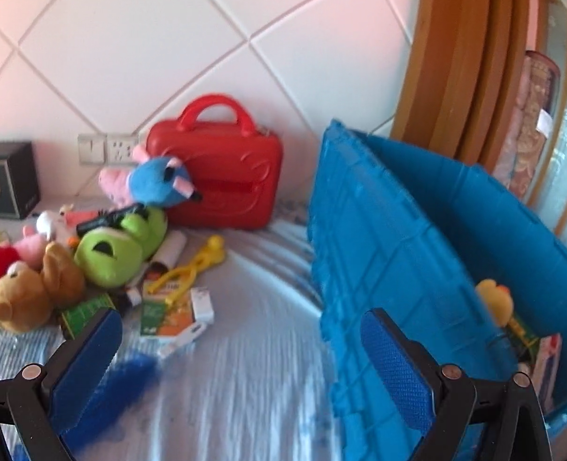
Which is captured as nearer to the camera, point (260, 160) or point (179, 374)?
point (179, 374)

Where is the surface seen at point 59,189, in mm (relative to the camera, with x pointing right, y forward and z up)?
(-603, 609, 112)

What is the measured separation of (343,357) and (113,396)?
0.977ft

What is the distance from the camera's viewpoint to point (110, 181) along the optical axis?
1.533 feet

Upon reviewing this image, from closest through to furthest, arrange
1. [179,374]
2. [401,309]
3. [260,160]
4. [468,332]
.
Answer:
[468,332]
[401,309]
[179,374]
[260,160]

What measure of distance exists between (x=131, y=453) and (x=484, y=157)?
115.4cm

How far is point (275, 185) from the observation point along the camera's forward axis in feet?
2.03

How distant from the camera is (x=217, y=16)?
50.8 centimetres

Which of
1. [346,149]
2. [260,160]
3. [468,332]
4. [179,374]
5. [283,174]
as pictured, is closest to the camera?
[468,332]

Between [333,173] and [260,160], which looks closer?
[333,173]

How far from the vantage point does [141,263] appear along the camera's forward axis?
445mm

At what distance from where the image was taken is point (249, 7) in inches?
20.23

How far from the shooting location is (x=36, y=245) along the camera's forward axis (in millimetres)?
361

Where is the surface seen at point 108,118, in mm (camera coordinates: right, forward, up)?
(-412, 564, 271)

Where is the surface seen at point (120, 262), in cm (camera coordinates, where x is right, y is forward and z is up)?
(-24.7, 39.0, -5.1)

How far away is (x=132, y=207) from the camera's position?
0.44m

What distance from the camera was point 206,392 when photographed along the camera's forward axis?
347mm

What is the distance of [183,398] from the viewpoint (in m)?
0.33

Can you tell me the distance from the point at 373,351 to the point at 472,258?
581 mm

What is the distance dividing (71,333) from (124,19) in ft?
2.09

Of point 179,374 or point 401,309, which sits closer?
point 401,309

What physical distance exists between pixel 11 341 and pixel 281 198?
29.73 inches

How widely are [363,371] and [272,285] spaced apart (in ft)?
1.02
